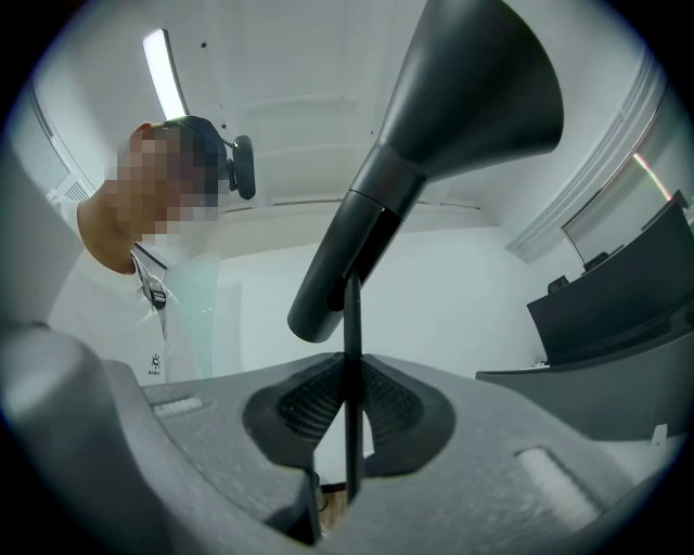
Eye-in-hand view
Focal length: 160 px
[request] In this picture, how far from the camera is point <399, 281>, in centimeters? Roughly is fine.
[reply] 186 cm
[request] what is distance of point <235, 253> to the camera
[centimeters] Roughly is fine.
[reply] 199 cm
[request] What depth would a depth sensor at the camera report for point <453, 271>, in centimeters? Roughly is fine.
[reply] 201 cm
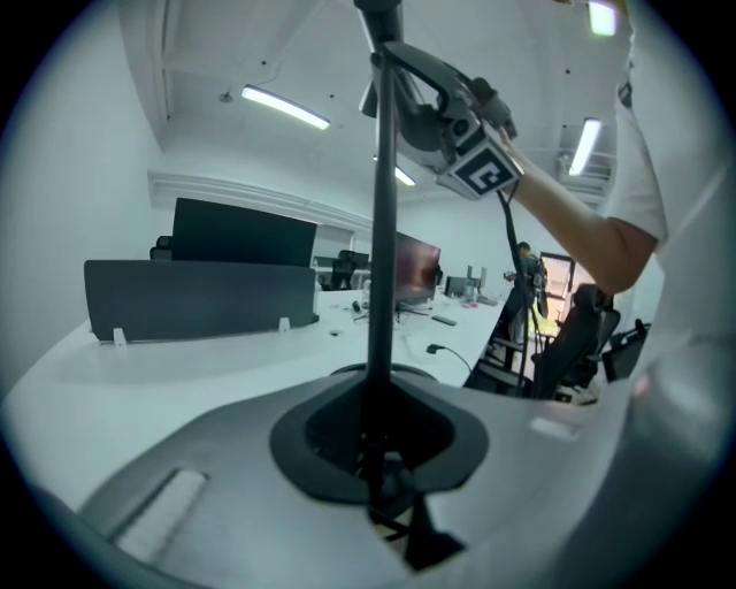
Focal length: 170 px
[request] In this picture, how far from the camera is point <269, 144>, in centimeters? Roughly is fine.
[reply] 264 cm
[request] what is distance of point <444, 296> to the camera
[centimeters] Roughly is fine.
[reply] 208 cm
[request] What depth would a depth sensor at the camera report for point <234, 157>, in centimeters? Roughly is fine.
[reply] 231 cm
